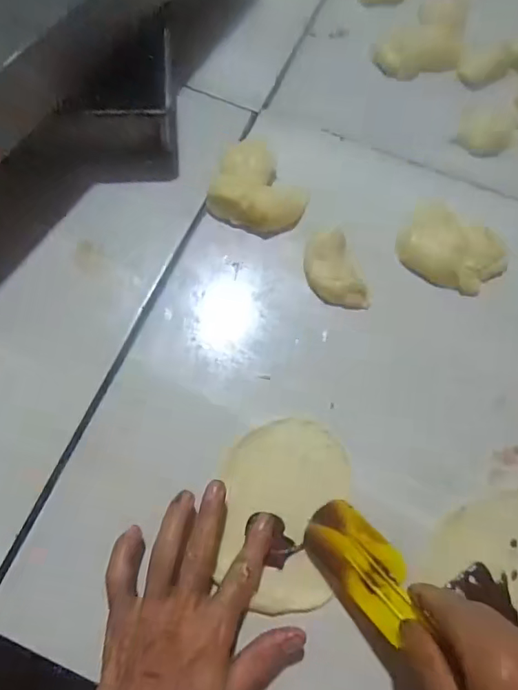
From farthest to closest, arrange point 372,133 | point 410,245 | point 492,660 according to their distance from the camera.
point 372,133 → point 410,245 → point 492,660

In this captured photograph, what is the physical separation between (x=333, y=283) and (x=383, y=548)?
20.8cm

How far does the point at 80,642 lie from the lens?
1.167 feet

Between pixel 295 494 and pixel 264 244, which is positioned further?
pixel 264 244

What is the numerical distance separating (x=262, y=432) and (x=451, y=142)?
0.34 meters

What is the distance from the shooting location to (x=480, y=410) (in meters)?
0.41

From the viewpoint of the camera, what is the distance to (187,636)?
31.1cm

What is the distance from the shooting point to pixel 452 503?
378mm

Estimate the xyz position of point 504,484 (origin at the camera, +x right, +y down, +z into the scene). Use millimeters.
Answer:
(188, 107, 382)

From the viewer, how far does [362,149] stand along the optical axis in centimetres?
48.6

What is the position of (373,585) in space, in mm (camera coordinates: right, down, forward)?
(73, 154, 318)

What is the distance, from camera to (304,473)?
0.38m

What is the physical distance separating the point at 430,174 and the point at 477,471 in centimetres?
27.7

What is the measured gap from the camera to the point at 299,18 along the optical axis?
21.17 inches

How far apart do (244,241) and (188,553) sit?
0.26 metres

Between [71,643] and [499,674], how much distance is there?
27.9cm

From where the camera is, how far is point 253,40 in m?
0.52

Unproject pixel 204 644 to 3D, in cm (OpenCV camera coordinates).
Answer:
(-3.4, 18.6, 31.1)

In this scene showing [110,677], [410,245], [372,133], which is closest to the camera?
[110,677]

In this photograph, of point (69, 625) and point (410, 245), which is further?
point (410, 245)

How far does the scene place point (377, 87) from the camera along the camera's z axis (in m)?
0.51

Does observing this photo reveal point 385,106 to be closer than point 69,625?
No

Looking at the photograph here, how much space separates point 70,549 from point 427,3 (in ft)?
2.10
